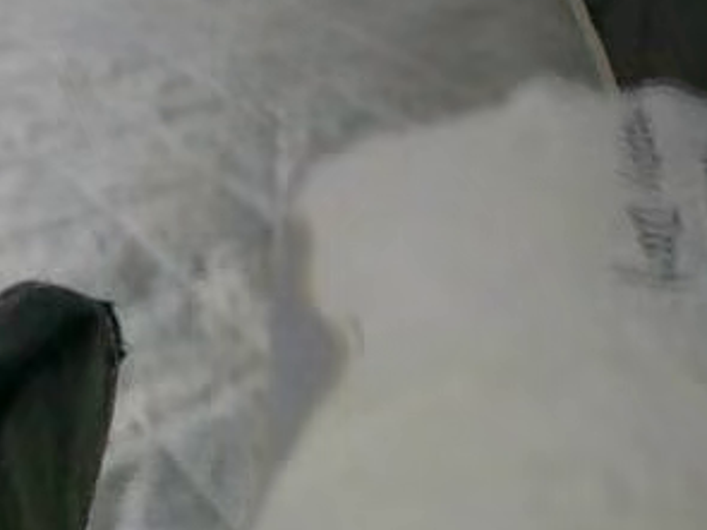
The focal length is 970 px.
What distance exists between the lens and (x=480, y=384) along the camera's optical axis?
1.227 ft

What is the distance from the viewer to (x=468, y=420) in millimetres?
364

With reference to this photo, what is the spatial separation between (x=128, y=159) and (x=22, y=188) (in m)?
0.084

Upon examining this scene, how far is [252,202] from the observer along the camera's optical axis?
73.2cm

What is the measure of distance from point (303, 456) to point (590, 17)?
774 millimetres

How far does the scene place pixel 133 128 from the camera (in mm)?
801

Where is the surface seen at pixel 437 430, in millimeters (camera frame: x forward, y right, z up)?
(366, 32, -62)

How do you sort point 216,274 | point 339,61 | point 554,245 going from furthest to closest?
1. point 339,61
2. point 216,274
3. point 554,245

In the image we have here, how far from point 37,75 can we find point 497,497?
0.664 meters

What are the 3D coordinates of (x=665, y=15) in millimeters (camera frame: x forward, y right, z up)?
(811, 262, 209)

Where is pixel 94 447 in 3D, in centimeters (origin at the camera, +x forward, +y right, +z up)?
(9.7, -2.6, -1.8)

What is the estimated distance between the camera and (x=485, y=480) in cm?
34.0

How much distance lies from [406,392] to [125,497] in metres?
0.204

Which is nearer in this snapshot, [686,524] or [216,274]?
[686,524]

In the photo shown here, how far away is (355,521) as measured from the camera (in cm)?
35.8

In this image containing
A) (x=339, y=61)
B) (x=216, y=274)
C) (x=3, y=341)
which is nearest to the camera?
(x=3, y=341)

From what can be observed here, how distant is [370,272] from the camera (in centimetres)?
46.9

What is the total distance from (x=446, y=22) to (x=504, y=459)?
73.3cm

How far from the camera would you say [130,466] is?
532mm

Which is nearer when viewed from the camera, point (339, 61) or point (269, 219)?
point (269, 219)

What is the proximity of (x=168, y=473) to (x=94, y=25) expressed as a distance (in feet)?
1.823

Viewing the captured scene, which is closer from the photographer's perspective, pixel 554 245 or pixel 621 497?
pixel 621 497

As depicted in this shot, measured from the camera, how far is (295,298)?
0.505 metres
